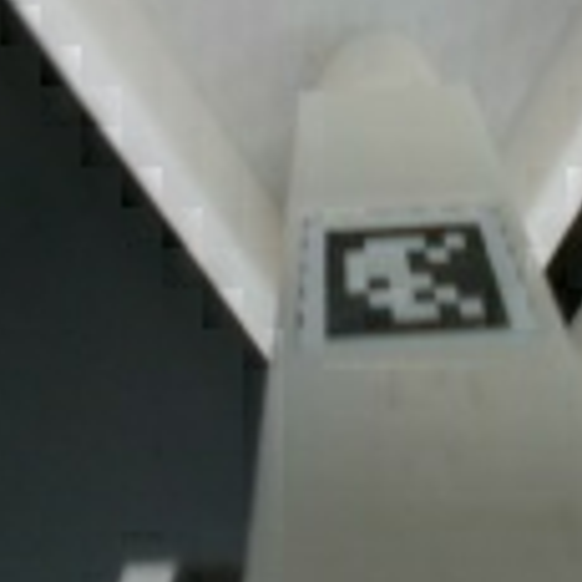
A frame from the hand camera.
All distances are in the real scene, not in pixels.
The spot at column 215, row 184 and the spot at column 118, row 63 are 0.8 inches apart.
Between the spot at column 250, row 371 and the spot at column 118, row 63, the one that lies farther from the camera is the spot at column 250, row 371.
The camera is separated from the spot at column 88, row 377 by 7.4 inches.
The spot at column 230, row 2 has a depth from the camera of 6.6 inches.
